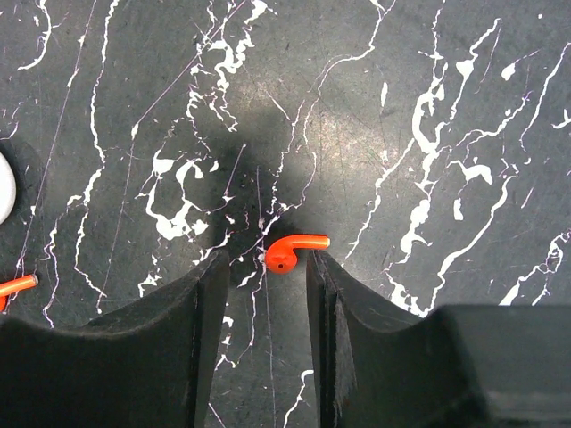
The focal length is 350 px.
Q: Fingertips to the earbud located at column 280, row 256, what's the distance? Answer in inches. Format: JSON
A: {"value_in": 0.8}
